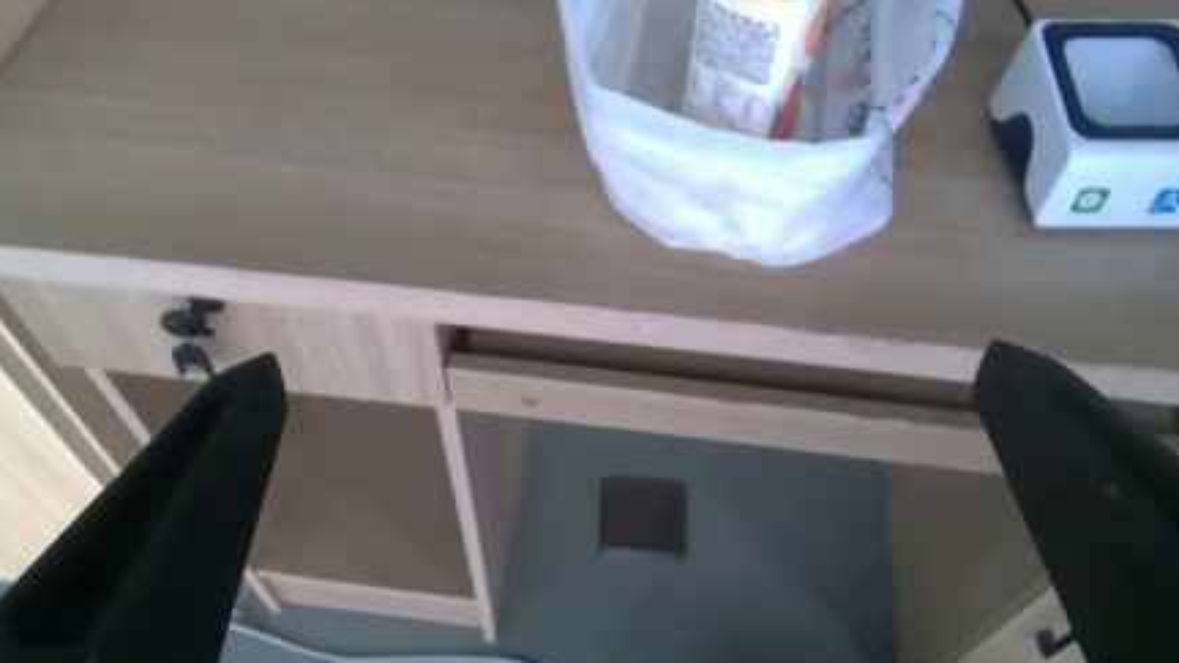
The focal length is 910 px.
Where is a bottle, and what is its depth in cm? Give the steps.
Pixel: (765, 9)
Opposite edges: (701, 8), (824, 29)
Apparent size = sqrt((824 - 701)^2 + (29 - 8)^2) = 125 px
True size: about 6.3 cm
Depth = focal length * true size / apparent size = 910 * 6.3 / 125 = 45.9 cm
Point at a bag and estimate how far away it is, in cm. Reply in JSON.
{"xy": [765, 200], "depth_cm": 44.2}
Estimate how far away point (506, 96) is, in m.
0.57
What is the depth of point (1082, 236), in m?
0.51
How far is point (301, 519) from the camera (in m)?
1.04
